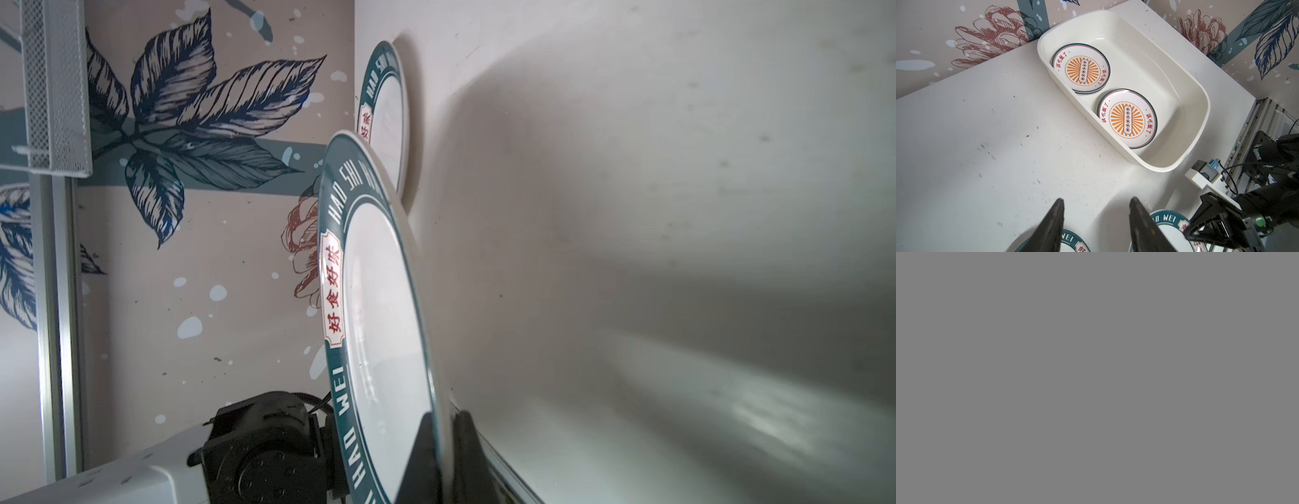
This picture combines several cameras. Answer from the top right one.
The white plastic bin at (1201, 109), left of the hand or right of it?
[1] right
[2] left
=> 1
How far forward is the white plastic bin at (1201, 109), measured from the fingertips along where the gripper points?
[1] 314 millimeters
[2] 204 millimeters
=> 1
